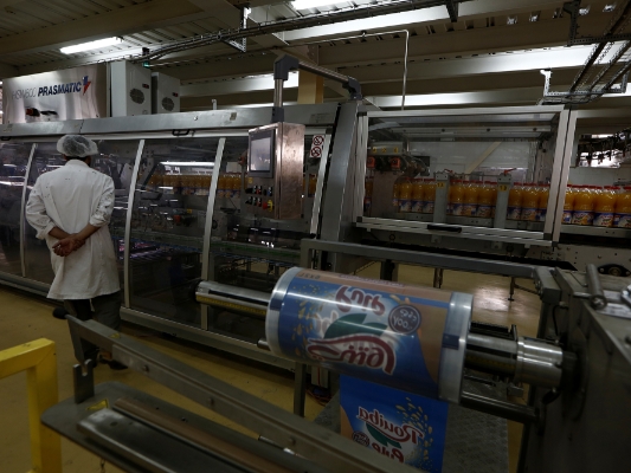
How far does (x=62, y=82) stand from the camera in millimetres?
3913

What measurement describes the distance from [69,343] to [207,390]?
295 centimetres

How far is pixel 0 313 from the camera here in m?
3.51

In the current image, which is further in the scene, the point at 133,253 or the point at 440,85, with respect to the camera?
the point at 440,85

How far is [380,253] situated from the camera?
4.99ft

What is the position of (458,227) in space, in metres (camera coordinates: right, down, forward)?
(0.91, -0.06, 2.19)

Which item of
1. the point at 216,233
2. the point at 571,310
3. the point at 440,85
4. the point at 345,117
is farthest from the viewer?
the point at 440,85

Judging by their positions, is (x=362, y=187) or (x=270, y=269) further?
(x=270, y=269)

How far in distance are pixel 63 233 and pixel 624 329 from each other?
303cm

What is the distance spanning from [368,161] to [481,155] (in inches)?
43.8

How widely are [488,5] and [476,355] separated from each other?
148 inches

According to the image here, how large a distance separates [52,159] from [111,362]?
122 inches

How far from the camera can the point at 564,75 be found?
5332 millimetres

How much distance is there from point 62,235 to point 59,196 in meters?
0.28

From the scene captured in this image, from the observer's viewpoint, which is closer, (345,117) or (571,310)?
(571,310)

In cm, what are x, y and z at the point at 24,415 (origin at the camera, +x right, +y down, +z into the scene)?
(-178, 110, 207)

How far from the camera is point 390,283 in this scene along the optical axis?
94 centimetres

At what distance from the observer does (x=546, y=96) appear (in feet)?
15.0

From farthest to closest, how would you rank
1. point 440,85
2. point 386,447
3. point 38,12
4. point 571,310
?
point 440,85, point 38,12, point 386,447, point 571,310

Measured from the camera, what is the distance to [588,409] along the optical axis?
0.70 meters

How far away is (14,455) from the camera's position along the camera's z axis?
178 cm

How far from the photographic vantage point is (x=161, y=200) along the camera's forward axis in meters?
3.43

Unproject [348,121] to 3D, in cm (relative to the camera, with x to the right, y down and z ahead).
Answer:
(22, -78, 232)
